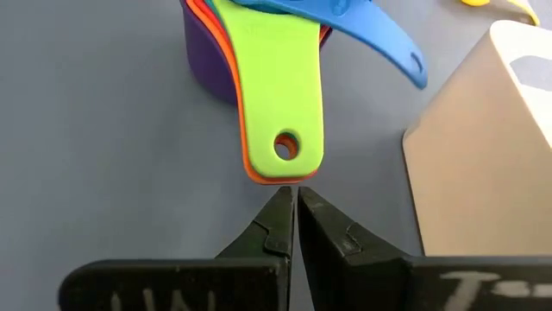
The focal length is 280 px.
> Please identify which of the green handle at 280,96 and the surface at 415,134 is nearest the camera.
the green handle at 280,96
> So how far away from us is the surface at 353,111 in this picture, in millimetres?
205 mm
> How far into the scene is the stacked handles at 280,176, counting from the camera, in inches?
4.2 in
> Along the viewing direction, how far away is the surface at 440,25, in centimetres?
30.6 cm
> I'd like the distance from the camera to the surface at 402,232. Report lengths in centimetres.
16.1 cm
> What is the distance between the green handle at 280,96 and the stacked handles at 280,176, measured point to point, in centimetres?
3.0 cm
